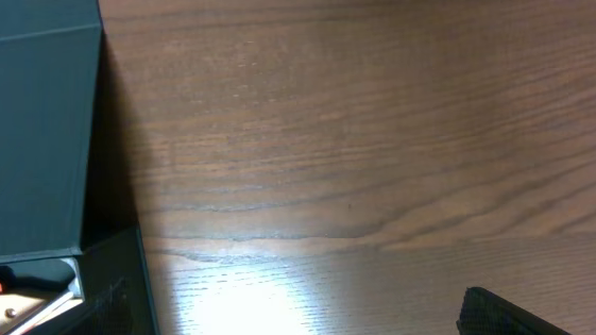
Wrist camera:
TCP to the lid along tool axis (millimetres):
230
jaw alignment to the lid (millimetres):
218 to the left; 66 up
